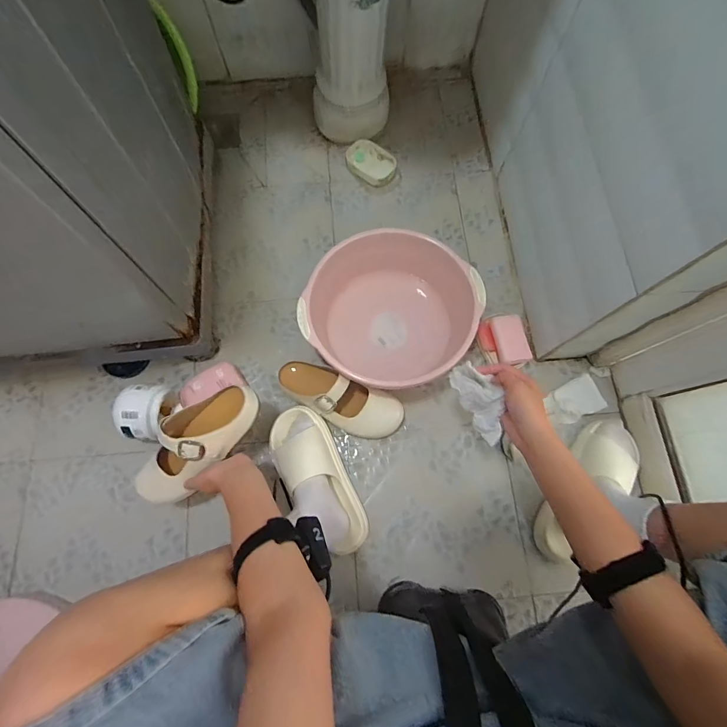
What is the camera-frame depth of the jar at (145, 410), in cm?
69.1
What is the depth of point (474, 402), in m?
0.522
